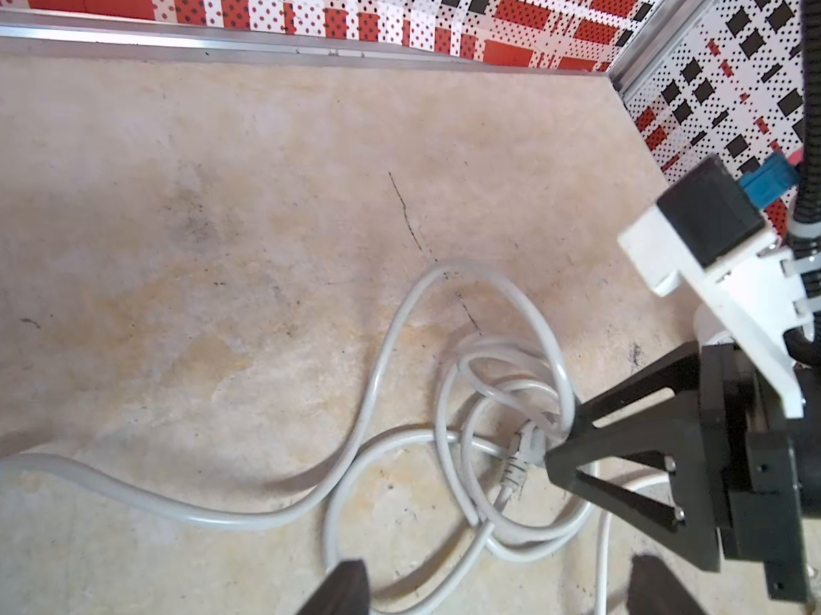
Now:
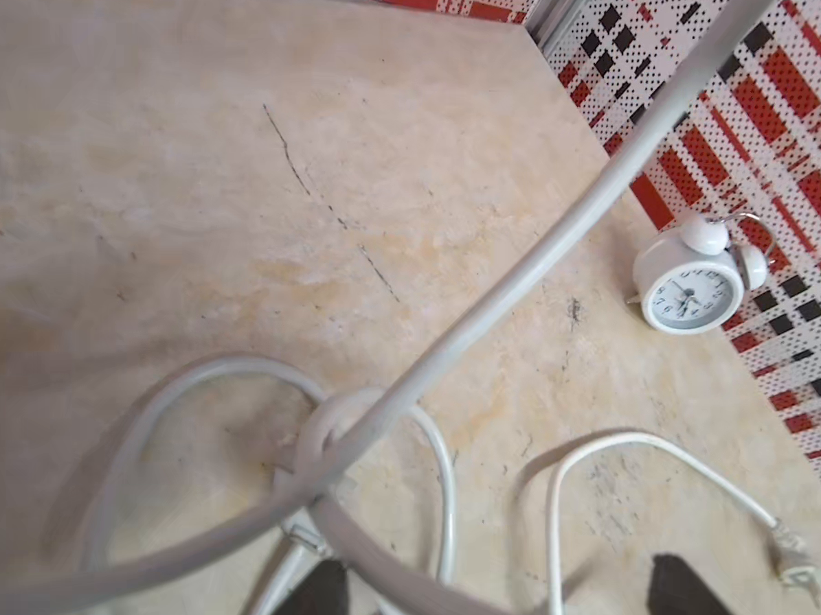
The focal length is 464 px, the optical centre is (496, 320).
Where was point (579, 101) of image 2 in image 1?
[654, 144]
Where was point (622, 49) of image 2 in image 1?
[701, 100]
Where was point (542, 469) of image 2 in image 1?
hidden
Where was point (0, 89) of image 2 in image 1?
[215, 171]
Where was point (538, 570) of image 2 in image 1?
[587, 585]
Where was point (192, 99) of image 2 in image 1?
[337, 170]
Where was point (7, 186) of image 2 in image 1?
[219, 247]
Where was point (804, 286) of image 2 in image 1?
out of view
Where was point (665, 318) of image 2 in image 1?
hidden
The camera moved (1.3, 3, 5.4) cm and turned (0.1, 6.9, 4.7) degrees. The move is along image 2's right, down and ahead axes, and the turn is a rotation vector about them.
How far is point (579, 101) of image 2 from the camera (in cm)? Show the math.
Same point in image 1: (654, 144)
Lens distortion: small, but non-square pixels can throw off triangulation
Estimated depth ≈ 62.7 cm
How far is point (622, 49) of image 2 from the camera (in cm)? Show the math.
Same point in image 1: (701, 100)
Lens distortion: small, but non-square pixels can throw off triangulation
Estimated depth ≈ 56.9 cm
